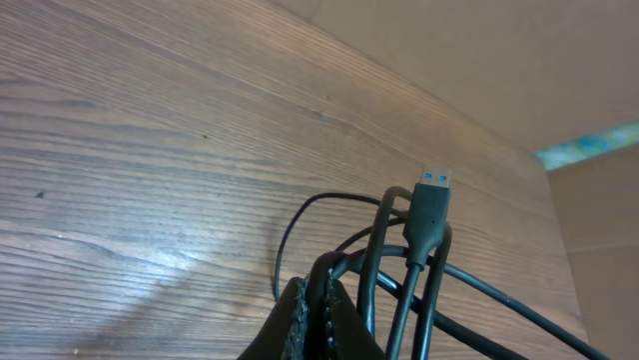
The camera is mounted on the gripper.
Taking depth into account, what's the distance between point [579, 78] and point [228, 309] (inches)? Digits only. 26.9
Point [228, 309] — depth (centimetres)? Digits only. 30.8
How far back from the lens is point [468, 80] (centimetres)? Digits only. 60.0
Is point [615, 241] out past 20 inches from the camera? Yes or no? yes
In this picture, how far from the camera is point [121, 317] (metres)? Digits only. 0.261
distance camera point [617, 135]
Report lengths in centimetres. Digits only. 72.4
